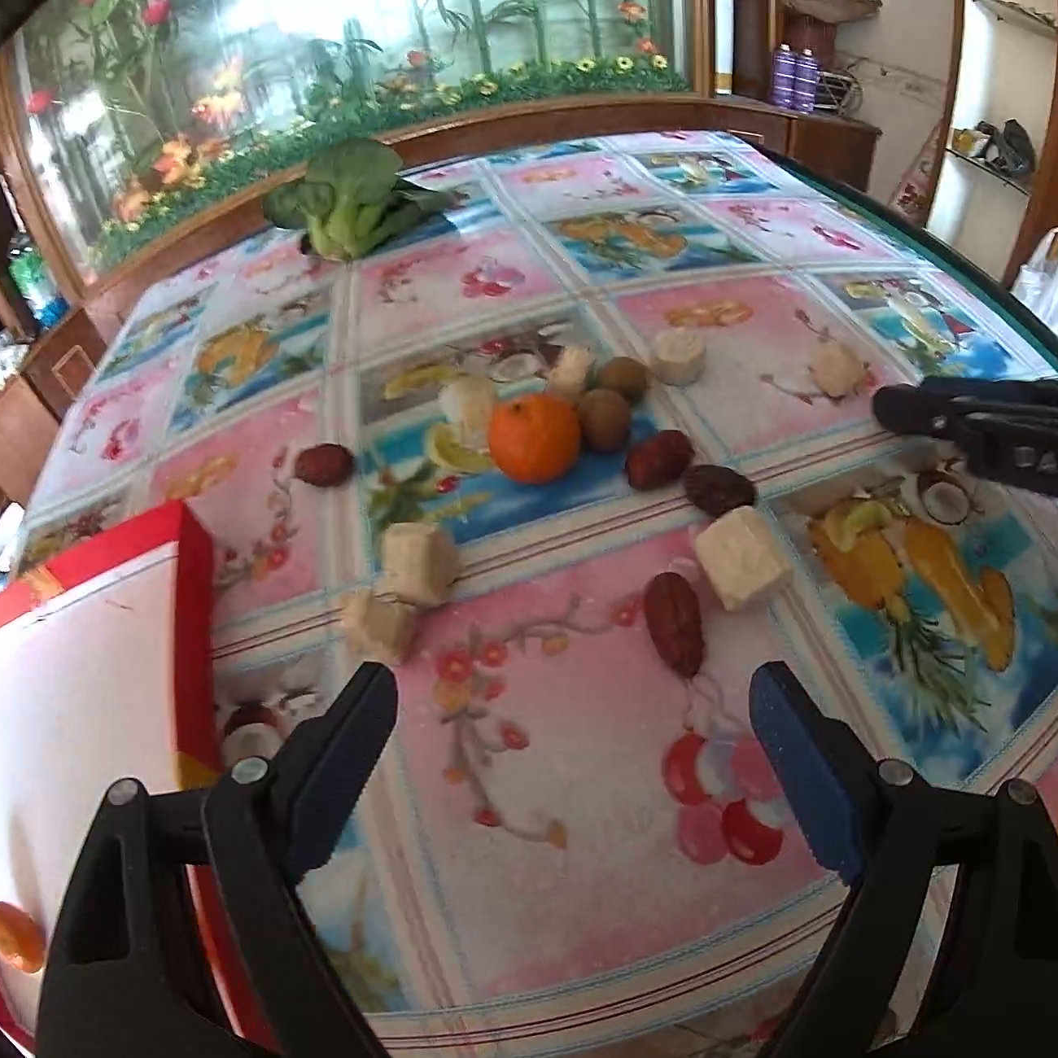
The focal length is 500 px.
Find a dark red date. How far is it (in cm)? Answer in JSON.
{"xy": [675, 623], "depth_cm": 14.2}
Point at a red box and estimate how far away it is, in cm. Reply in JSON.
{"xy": [198, 570], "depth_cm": 16.3}
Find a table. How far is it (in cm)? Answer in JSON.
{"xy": [577, 896], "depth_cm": 10.9}
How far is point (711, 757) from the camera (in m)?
0.129
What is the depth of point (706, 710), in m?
0.137
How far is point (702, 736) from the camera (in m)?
0.132
